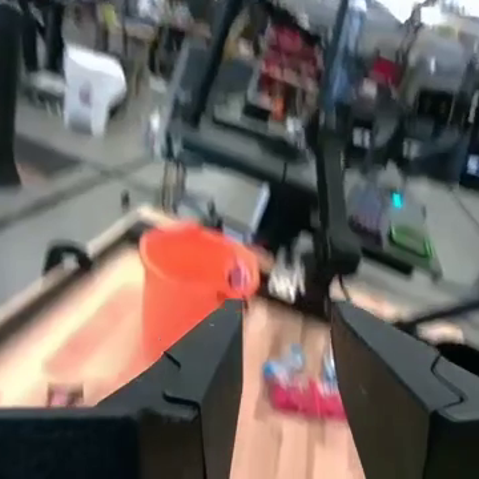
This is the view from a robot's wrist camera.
In gripper-forward terms, how far away is the orange bucket at x=186, y=285 from the tips?
Options: 0.80m | 0.38m | 0.18m | 0.08m
=> 0.38m
Which way to the orange bucket at x=186, y=285 from the tool tip, left or right?
Options: right | left
=> left
